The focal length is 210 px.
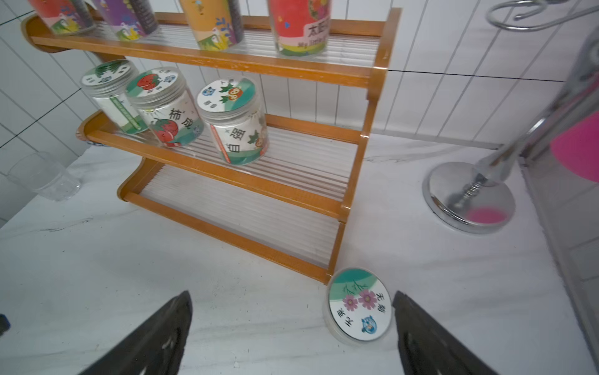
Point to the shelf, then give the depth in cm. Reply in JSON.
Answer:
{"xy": [259, 182], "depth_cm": 29.1}

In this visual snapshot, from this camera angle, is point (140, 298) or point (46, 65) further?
point (46, 65)

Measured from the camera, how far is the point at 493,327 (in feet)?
1.001

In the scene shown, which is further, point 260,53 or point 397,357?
point 397,357

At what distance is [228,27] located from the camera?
21.2 cm

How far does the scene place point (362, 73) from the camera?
0.548 ft

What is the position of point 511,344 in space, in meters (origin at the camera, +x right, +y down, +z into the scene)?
(0.309, 0.204, 0.293)

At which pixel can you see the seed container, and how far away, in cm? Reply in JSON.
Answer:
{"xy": [358, 305], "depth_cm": 26.0}

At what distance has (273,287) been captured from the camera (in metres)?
0.363

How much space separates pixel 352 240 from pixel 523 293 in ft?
0.863

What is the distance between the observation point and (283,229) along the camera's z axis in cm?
42.1

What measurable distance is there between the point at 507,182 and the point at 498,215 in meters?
0.109

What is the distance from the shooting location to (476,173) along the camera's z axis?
0.365m

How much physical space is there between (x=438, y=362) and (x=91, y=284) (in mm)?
547

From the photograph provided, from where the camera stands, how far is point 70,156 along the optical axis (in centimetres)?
64.2

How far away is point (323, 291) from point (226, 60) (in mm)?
336

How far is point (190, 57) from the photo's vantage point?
0.219 meters

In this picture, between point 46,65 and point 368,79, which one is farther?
point 46,65

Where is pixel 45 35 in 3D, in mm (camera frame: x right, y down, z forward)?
(-349, -201, 297)
